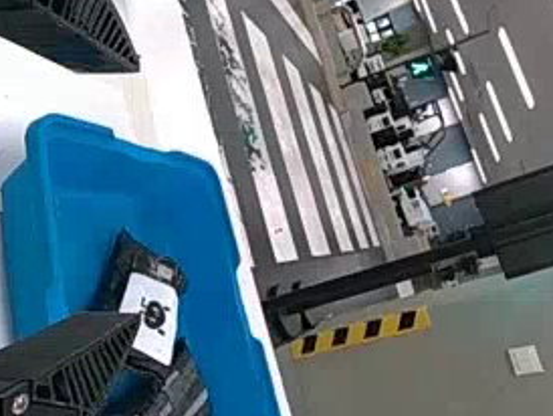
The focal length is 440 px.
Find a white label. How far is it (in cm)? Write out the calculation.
Position in the image: (150, 299)
Edges: (143, 353), (154, 279)
Size in the image = √((154 − 143)² + (353 − 279)²) = 75 px
Actual size ≈ 6.0 cm
Distance from the camera = focal length × actual size / size in the image = 440 × 6.0 / 75 = 35.2 cm
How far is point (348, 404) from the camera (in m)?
2.339
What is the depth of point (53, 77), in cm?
42.4
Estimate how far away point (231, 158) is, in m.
2.627
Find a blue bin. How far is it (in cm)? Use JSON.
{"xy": [93, 186], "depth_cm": 40.9}
